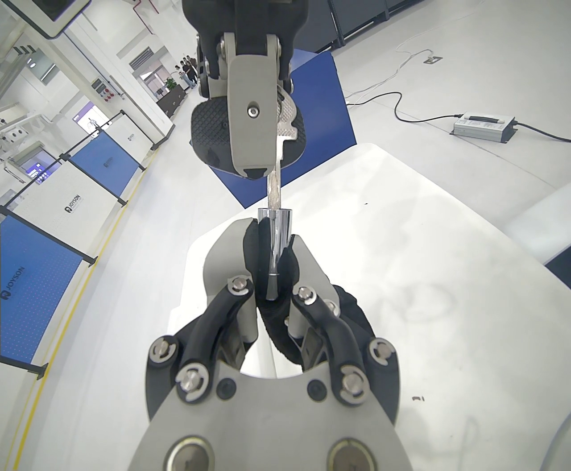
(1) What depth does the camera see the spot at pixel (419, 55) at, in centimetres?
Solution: 197.6 centimetres
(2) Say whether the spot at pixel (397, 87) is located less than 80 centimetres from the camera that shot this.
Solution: No
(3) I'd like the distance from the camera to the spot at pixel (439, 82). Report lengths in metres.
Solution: 1.571 metres
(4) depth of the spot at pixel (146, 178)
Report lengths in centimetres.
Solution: 438.5 centimetres
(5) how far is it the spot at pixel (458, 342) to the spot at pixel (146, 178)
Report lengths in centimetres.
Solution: 524.6 centimetres
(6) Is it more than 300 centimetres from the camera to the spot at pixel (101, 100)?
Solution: Yes
